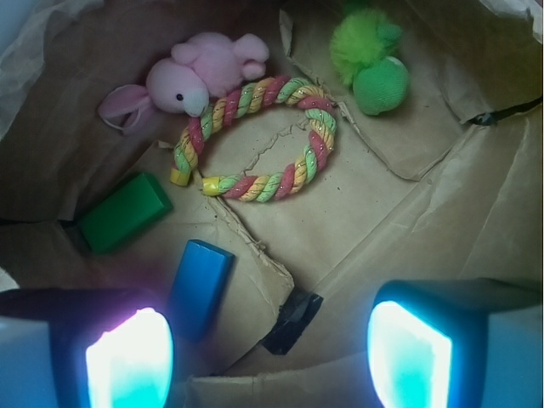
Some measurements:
The dark green block @ [124, 212] length? -> ~0.071m
Before I do anything, I need to know how wide the dark green block @ [124, 212] is. -> ~0.036m
How far back from the lens is the pink plush bunny? -> ~0.194m
What's the camera's distance to the green plush toy? -> ~0.182m
